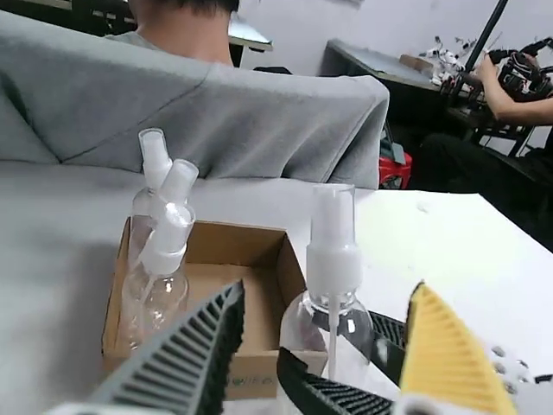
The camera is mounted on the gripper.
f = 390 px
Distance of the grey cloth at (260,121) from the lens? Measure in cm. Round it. 43 cm.
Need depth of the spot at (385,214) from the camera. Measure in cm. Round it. 59 cm.
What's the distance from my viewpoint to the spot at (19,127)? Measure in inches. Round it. 15 in.
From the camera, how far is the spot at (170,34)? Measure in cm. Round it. 46 cm.
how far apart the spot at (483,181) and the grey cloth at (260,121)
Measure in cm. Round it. 144 cm.
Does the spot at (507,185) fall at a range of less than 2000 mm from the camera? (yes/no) Yes.
